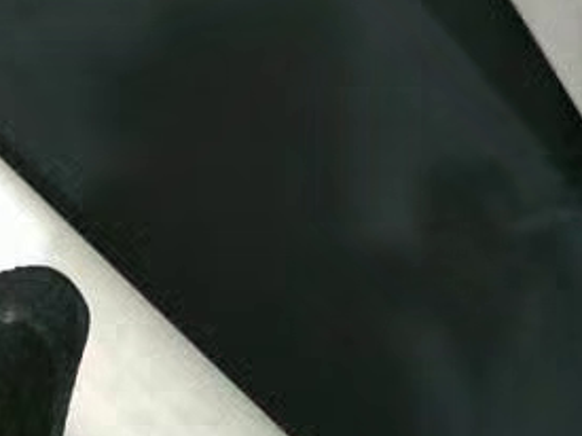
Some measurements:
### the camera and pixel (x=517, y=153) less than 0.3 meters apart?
yes

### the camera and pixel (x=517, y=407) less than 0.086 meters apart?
no

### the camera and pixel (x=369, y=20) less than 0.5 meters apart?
yes

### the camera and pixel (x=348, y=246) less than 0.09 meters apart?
no

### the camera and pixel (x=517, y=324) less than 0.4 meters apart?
yes

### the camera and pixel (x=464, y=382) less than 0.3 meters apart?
yes

